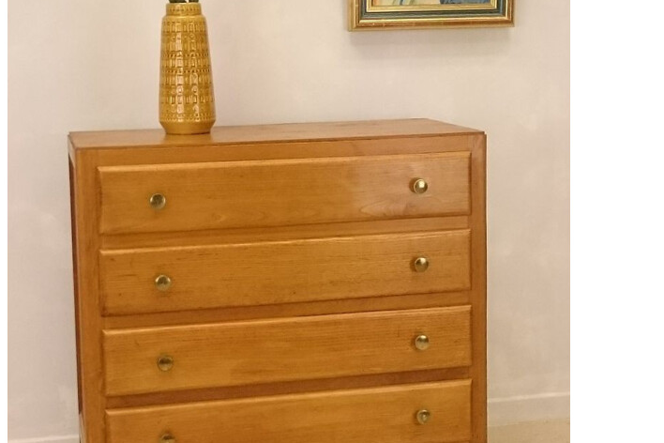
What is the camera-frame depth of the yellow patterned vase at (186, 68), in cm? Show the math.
Edge pixels: (187, 3), (186, 134)
Physical size parallel to the image plane: about 34.9 cm
Size in the image = sqrt((187 - 186)^2 + (134 - 3)^2) = 131 px
Focal length: about 980 px
Depth = focal length * physical size / size in the image = 980 * 34.9 / 131 = 261.1 cm
